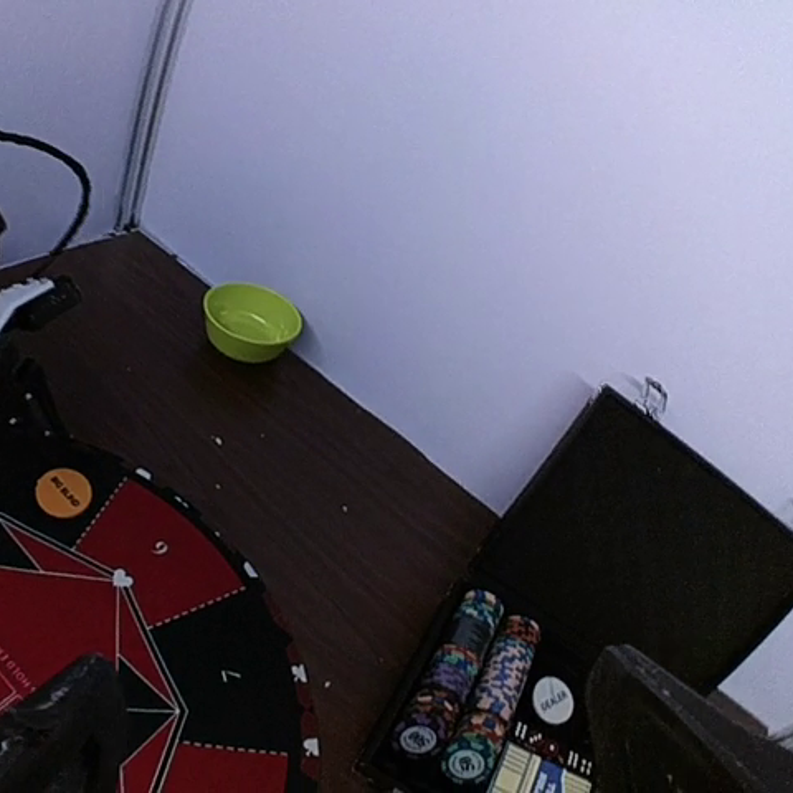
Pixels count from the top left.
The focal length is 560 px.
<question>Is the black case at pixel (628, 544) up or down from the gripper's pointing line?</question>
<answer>Down</answer>
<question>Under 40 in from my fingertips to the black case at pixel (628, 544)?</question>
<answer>Yes</answer>
